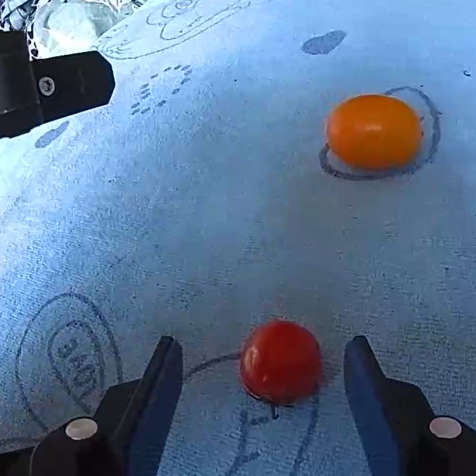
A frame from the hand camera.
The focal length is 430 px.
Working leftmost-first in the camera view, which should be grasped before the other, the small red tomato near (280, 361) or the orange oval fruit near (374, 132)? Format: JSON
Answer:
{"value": "the small red tomato"}
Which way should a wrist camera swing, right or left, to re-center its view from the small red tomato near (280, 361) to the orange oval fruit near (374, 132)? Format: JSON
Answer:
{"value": "right"}
